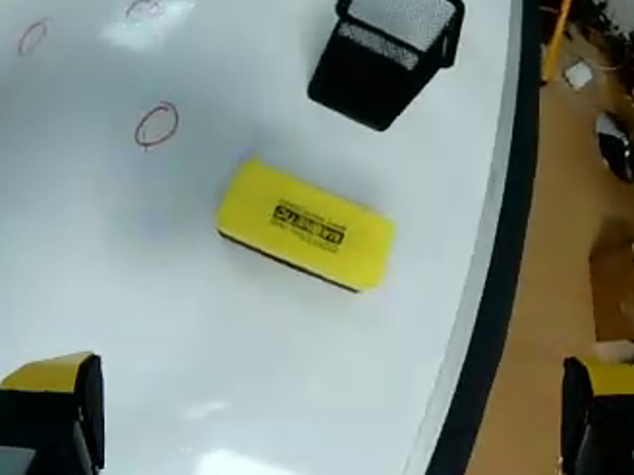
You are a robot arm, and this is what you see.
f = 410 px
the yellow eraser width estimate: 5.1 centimetres
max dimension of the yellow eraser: 10.9 centimetres
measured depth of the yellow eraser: 25.0 centimetres
